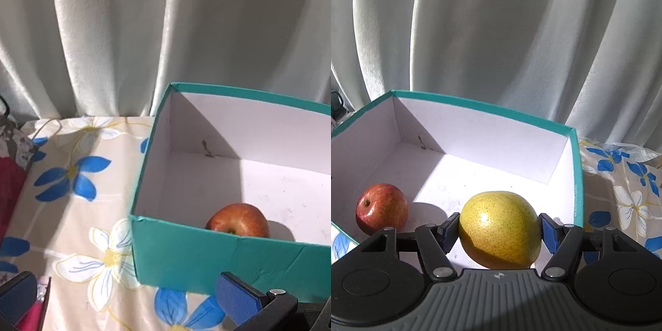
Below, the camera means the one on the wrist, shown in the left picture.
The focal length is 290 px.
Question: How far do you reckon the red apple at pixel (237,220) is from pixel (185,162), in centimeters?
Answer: ~15.3cm

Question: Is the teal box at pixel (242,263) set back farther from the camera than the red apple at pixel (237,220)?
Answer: no

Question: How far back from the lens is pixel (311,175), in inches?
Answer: ~15.3in

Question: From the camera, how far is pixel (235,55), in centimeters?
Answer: ~43.0cm

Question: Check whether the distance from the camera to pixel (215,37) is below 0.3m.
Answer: no

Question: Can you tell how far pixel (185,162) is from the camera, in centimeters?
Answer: ~39.9cm

